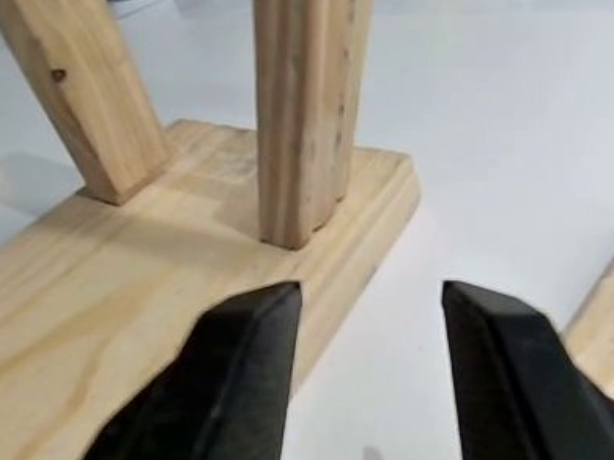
- Where along the depth axis is the spot at (295, 221), counting from the camera, in centimeters? No need to be exact.
- About 16 cm.
- How far back from the lens is the spot at (114, 128), in centimeters? No need to be exact.
- About 21 cm.
- From this vantage point, how far off is the spot at (603, 51), in centimeters? No need to be exact.
- About 29 cm.
- The spot at (36, 454) and the spot at (339, 339): which is further from the camera?
- The spot at (339, 339).
